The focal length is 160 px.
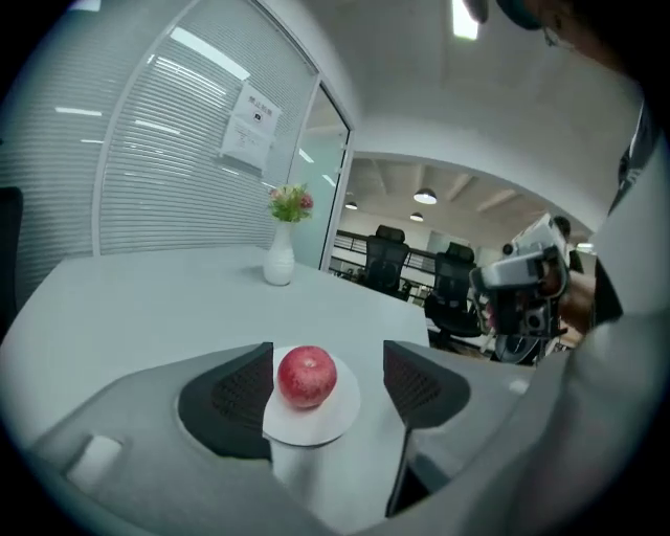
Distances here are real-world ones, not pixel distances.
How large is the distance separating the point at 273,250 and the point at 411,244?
12.494 ft

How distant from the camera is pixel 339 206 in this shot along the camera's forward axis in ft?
6.897

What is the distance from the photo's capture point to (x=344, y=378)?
20.8cm

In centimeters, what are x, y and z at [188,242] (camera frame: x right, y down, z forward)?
(-74.1, -12.1, 64.5)

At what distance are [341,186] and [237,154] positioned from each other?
5.083 ft

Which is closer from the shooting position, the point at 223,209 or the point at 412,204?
the point at 223,209

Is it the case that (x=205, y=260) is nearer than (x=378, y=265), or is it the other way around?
(x=205, y=260)

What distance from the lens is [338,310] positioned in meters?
0.430

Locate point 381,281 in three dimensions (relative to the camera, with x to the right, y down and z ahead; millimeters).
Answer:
(587, 184, 1840)

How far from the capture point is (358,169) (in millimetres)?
3656

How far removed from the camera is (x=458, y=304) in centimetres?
144.8

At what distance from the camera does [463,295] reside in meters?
1.430

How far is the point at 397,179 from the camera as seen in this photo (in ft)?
11.166

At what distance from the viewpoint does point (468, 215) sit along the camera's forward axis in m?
2.985

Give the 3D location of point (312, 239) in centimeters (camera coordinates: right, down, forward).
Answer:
(-24.6, -32.5, 189.6)

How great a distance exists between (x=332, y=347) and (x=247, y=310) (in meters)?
0.206

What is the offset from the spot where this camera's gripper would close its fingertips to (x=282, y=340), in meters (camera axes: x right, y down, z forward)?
(-0.101, 0.086, 0.159)

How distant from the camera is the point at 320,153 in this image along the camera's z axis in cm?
149.7

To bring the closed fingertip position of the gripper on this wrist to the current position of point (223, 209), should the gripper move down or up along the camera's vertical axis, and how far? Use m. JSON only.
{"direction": "up", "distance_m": 0.375}

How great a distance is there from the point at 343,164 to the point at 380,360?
2.306m

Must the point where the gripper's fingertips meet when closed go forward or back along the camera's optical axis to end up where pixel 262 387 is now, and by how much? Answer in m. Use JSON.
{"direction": "back", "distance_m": 0.042}

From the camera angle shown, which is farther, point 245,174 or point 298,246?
point 298,246

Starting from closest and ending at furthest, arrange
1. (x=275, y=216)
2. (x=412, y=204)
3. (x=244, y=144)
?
1. (x=275, y=216)
2. (x=244, y=144)
3. (x=412, y=204)

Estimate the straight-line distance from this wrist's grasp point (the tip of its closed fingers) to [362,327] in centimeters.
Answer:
28.6

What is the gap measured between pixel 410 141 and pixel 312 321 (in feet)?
8.107

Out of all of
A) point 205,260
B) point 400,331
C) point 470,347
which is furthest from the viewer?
point 470,347

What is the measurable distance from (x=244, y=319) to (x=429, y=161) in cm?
248.3
